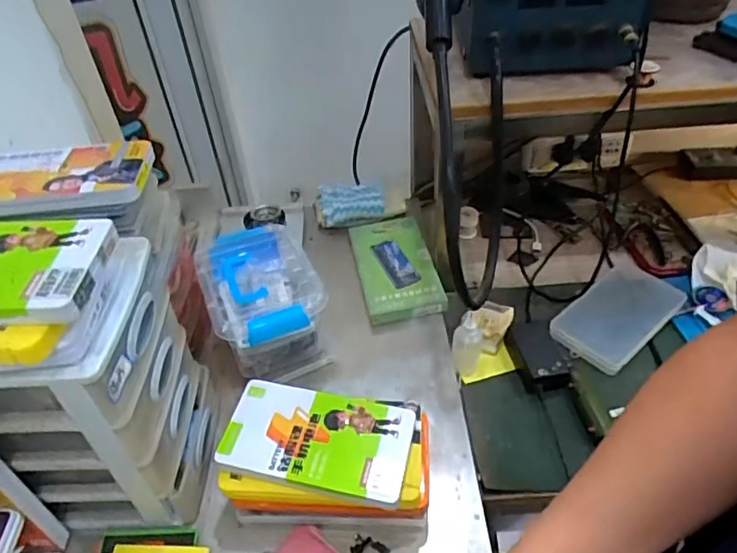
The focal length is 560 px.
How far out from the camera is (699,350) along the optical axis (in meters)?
0.358

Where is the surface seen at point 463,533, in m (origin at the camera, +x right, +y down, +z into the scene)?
(0.091, 0.247, 0.544)

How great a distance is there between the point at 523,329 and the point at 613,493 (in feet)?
1.298

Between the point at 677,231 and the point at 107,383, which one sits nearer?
the point at 107,383

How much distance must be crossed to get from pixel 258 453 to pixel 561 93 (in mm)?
491

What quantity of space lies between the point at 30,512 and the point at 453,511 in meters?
0.388

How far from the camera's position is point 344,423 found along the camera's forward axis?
54.2 cm

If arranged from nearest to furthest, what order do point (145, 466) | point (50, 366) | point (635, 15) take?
point (50, 366) < point (145, 466) < point (635, 15)

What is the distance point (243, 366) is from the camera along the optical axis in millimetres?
650

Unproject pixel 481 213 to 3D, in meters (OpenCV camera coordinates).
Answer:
(0.187, -0.105, 0.922)

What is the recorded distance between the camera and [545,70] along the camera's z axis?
0.638m

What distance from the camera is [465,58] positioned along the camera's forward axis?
665 mm

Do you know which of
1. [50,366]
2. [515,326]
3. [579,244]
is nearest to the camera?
[50,366]

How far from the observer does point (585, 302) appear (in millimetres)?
739

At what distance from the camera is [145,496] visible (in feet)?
1.697

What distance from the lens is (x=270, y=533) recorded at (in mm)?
554

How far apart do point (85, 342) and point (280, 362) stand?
11.46 inches

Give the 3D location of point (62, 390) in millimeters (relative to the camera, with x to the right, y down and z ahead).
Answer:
(-220, 82, 398)

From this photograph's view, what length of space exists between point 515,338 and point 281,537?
1.210 feet

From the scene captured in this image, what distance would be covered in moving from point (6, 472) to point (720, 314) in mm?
823

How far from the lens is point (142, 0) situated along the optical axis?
4.185ft

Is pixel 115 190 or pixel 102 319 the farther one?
pixel 115 190

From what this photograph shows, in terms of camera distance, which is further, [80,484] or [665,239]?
[665,239]
